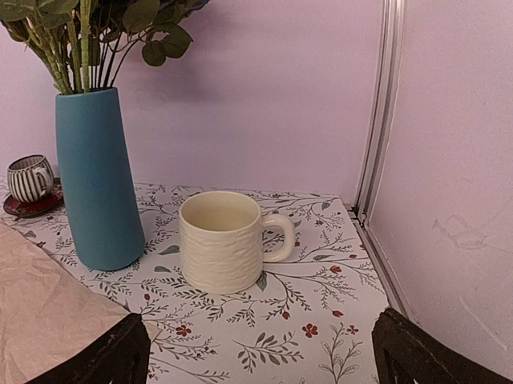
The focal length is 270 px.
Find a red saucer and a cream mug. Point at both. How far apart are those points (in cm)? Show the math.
Red saucer: pixel (22, 210), depth ≈ 38.3 cm
Cream mug: pixel (228, 218), depth ≈ 32.5 cm
Difference across the image ≈ 41.3 cm
Depth difference = 38.3 - 32.5 = 5.8 cm
Straight-line distance = √(difference across the image² + depth difference²) = √(41.3² + 5.8²) = 41.7 cm
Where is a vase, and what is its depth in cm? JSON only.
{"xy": [100, 203], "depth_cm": 26.1}
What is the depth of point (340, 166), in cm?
50.4
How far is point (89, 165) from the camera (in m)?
0.242
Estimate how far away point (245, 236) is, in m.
0.268
